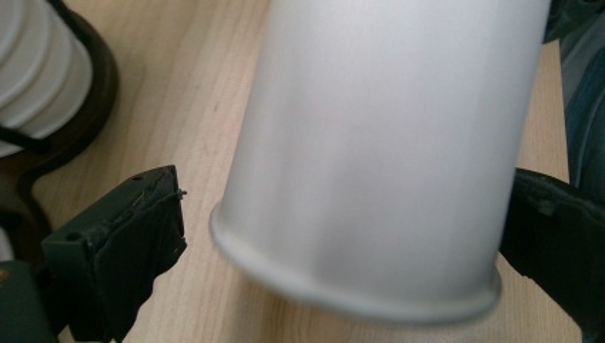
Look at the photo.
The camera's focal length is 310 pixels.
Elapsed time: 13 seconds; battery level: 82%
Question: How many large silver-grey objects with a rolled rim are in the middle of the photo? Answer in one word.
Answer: One

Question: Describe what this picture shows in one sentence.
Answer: A smooth silver-grey cup-like object with a rolled rim sits between two black gripper fingers above a light wood surface, with a stack of white items in a dark holder at the left.

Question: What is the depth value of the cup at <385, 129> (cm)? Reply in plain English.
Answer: The distance between the lens and the cup at <385, 129> is 5.1 cm.

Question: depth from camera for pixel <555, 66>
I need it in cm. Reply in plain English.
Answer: Measured from the camera, pixel <555, 66> is 19.5 cm away.

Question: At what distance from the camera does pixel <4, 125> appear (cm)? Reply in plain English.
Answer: In camera coordinates, pixel <4, 125> has a depth of 13.4 cm.

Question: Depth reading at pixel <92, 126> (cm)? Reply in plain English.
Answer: The estimated depth of pixel <92, 126> from the camera is 16.2 cm.

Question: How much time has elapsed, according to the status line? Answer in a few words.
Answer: 13 seconds

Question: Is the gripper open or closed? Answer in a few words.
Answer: It is open.

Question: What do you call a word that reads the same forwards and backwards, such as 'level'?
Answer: A word that reads the same in both directions is called a palindrome.

